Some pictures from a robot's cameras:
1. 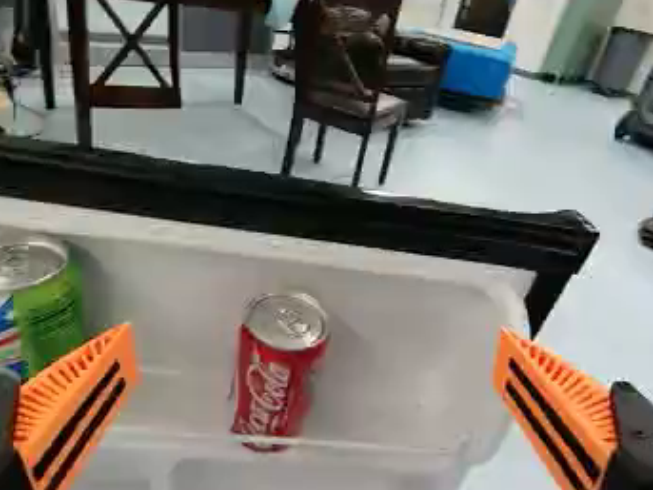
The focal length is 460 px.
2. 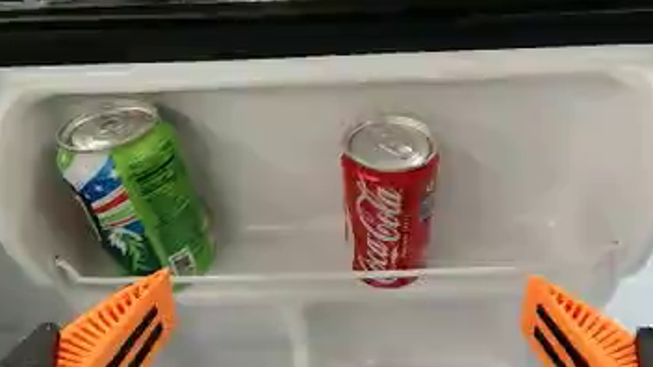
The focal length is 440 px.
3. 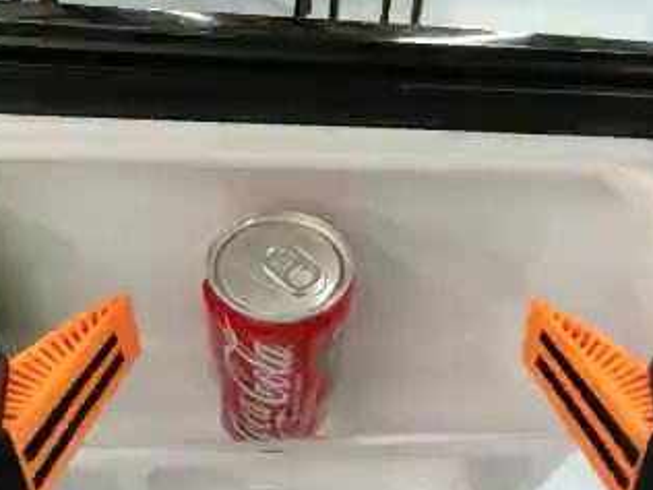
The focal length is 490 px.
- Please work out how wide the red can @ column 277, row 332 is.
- 5 cm.
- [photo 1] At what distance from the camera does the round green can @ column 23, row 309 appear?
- 24 cm.
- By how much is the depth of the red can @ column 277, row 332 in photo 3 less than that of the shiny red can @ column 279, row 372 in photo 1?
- 10 cm.
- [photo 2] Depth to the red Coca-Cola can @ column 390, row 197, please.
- 24 cm.
